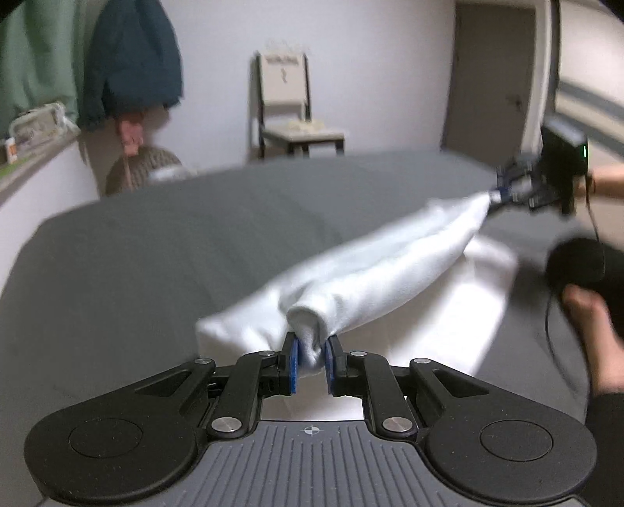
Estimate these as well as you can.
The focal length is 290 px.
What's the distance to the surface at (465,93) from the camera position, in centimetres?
225.6 cm
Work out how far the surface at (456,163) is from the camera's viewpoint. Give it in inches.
35.4 in
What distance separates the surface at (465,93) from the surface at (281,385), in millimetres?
3299 mm
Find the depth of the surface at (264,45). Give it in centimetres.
139.6 cm
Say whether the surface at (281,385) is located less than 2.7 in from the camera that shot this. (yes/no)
no
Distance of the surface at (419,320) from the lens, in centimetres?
27.8 cm
